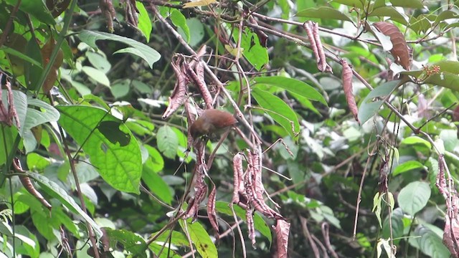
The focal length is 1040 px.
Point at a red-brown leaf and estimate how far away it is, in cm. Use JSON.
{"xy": [177, 91], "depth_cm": 184.6}
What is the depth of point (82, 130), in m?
2.103
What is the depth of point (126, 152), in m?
2.136
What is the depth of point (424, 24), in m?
2.186
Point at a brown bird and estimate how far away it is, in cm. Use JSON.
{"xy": [211, 122], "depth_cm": 176.1}
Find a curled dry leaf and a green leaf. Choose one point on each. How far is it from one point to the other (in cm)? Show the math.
Curled dry leaf: at (349, 89), depth: about 198.6 cm
Green leaf: at (105, 145), depth: about 214.9 cm
Gap in the image plane: about 49.8 cm
Depth gap = 214.9 - 198.6 = 16.3 cm
Total distance = sqrt(gap in the image plane^2 + depth gap^2) = sqrt(49.8^2 + 16.3^2) = 52.4 cm
